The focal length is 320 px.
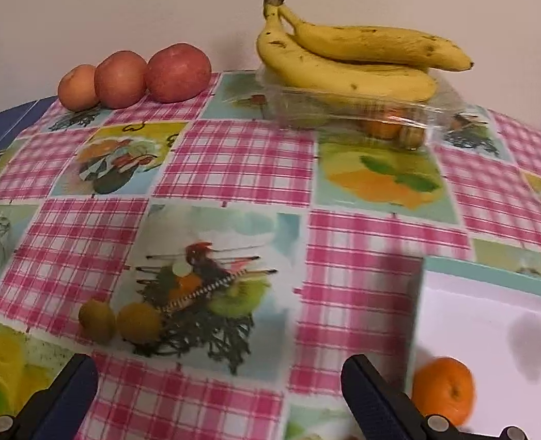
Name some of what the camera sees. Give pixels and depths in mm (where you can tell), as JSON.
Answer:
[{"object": "white tray", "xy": [529, 306]}, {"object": "bananas", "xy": [352, 56], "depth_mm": 264}, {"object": "apples", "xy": [136, 77], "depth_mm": 339}]

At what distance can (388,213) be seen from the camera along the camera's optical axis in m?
0.220

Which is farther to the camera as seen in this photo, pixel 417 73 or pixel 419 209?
pixel 417 73

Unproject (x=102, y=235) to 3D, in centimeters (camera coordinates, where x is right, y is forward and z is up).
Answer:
(-13.0, 22.2, -0.9)

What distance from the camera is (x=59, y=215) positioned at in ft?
0.788

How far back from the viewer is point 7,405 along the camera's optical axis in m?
0.131

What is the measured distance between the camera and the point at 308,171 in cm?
25.1

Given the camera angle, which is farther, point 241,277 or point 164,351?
point 241,277

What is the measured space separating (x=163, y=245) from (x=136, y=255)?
21 millimetres

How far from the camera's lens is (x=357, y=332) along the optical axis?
0.172 m

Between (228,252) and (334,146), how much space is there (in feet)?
0.458

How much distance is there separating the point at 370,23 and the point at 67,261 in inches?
16.24

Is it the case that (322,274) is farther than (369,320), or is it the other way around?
(322,274)

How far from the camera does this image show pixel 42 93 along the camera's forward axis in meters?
0.445

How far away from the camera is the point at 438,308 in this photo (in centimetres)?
17.3

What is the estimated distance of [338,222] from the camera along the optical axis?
0.217 meters

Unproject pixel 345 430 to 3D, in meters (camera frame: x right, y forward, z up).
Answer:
(0.044, 0.135, -0.106)

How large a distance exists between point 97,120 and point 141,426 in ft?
1.171
